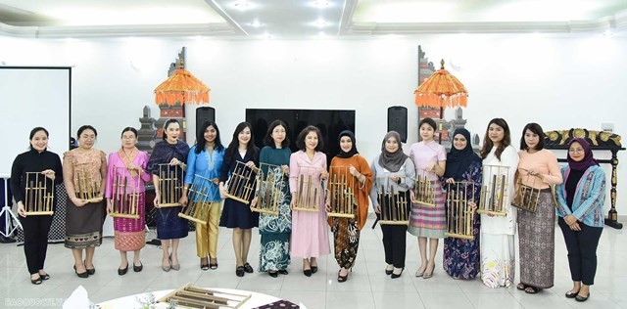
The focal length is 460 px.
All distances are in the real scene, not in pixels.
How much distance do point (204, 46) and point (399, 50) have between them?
10.1ft

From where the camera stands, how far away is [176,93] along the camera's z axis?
258 inches

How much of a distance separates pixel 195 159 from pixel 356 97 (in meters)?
3.50

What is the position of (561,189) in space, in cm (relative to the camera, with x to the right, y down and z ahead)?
(205, 29, 381)

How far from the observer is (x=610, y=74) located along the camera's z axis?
23.4 ft

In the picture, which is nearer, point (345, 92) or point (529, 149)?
point (529, 149)

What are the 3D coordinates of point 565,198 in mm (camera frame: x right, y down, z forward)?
(2079, 367, 3805)

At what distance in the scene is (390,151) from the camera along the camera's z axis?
165 inches

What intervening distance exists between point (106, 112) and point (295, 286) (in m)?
4.88

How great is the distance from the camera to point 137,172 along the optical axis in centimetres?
436

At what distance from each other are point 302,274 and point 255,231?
227cm

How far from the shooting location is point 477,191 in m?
4.13

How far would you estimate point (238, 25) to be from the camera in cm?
624

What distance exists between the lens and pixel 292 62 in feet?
23.9

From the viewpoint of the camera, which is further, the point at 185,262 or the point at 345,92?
the point at 345,92

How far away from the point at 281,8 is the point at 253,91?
85.0 inches

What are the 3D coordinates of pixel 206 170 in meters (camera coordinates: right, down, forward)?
(-1.02, 0.15, 4.38)

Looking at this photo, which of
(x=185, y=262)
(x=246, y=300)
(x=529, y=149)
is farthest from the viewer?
(x=185, y=262)

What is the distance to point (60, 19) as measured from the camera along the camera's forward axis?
7.20 meters

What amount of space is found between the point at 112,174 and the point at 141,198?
0.34 meters

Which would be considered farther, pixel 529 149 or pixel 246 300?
pixel 529 149

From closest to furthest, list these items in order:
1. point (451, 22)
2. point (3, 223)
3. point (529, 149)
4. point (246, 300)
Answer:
point (246, 300)
point (529, 149)
point (3, 223)
point (451, 22)

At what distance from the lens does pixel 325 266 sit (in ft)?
15.6
